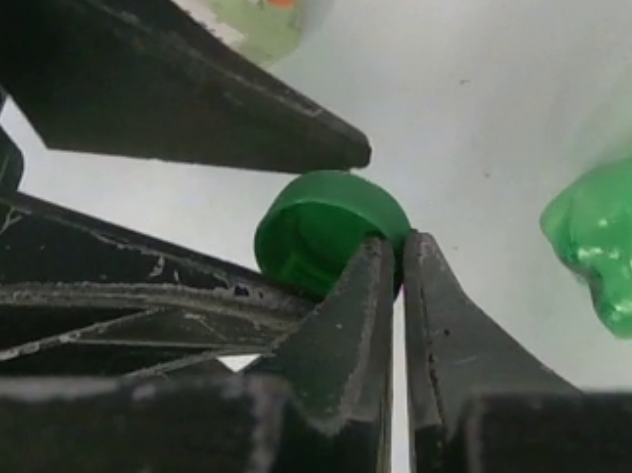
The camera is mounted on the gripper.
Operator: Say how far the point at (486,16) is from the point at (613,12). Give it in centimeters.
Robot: Approximately 5.4 cm
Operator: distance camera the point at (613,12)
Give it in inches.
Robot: Approximately 11.8 in
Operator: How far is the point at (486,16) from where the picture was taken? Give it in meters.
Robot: Approximately 0.322 m
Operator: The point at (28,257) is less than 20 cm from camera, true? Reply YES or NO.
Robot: YES
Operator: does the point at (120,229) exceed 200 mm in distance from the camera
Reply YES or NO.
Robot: NO
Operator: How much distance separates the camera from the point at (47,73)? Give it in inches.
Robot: Approximately 6.4 in
